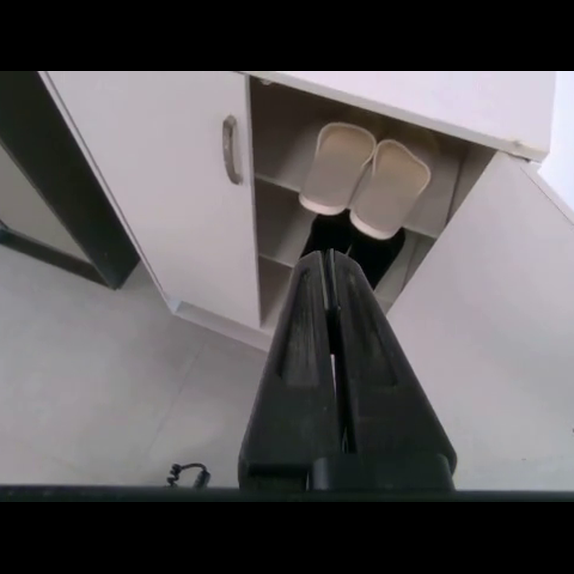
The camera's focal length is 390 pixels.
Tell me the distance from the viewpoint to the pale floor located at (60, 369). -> around 1.056 m
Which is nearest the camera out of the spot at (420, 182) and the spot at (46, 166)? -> the spot at (420, 182)
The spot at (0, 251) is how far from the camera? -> around 1.191 m
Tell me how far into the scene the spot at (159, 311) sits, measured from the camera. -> around 1.140 m
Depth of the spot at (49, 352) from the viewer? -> around 1.078 m
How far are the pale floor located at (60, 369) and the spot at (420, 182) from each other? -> around 1.002 m
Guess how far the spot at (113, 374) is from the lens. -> around 1.053 m
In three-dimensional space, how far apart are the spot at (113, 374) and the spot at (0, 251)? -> around 0.539 m
